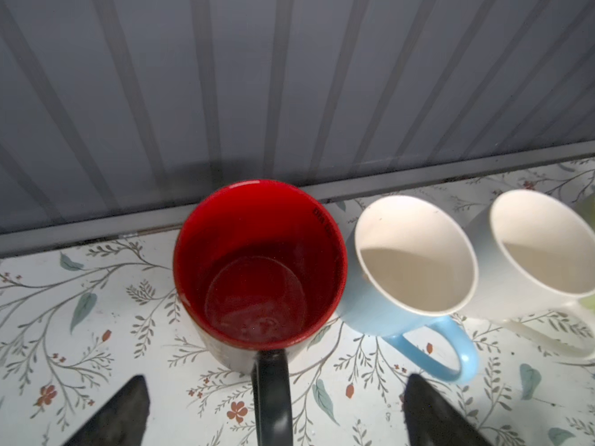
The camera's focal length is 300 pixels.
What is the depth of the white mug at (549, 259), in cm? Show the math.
True size ≈ 12.2 cm
Endpoints: (518, 335), (570, 208)
Size in the image = sqrt((570 - 518)^2 + (335 - 208)^2) = 137 px
Distance = focal length * true size / size in the image = 300 * 12.2 / 137 = 26.7 cm
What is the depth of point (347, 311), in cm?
23.9
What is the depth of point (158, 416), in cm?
22.9
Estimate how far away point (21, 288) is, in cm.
26.4
